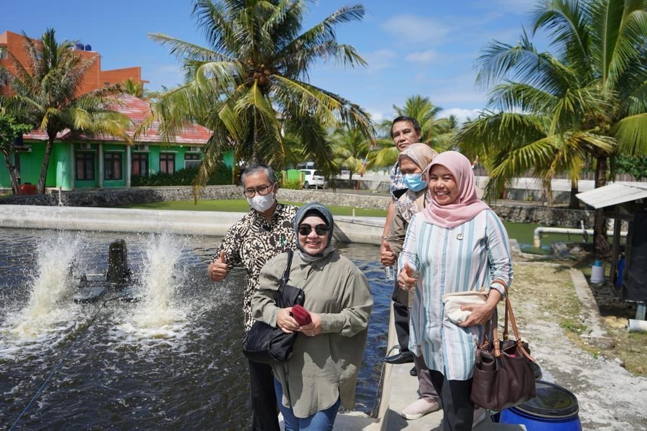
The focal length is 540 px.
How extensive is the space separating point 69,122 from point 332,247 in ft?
82.2

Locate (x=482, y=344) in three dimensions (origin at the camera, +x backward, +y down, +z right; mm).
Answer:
(-2752, 663, 814)

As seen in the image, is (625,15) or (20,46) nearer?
(625,15)

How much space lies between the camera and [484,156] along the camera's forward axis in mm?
13023

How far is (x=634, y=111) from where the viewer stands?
11055 mm

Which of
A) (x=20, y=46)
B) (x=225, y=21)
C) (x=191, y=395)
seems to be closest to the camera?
(x=191, y=395)

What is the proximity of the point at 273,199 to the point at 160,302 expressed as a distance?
21.3ft

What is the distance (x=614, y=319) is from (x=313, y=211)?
260 inches

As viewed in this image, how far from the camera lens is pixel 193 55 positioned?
53.5 feet

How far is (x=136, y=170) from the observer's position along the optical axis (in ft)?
105

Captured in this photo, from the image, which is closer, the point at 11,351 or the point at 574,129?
the point at 11,351

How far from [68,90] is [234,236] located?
24413mm

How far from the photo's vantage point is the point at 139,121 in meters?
30.0

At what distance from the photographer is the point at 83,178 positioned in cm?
2905

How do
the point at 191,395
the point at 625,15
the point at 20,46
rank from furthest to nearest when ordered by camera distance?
the point at 20,46, the point at 625,15, the point at 191,395

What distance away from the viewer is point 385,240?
12.9ft

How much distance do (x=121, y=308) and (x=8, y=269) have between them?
444 centimetres

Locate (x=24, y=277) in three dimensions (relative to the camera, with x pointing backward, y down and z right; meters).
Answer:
(-10.91, 1.26, -6.06)

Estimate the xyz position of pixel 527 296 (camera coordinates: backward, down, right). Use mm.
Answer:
(-8852, 1332, 3367)

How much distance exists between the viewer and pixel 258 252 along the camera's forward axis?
332 centimetres

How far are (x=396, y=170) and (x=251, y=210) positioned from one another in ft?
3.83

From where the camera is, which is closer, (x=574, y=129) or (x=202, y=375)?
(x=202, y=375)

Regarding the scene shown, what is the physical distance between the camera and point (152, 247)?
1474cm
